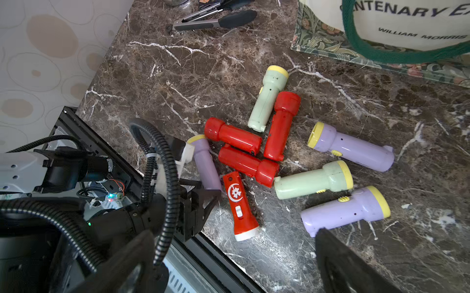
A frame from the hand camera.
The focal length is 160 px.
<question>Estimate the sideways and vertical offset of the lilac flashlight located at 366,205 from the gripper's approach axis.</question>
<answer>right by 19.6 centimeters and down by 9.7 centimeters</answer>
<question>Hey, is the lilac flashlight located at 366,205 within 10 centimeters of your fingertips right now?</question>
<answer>no</answer>
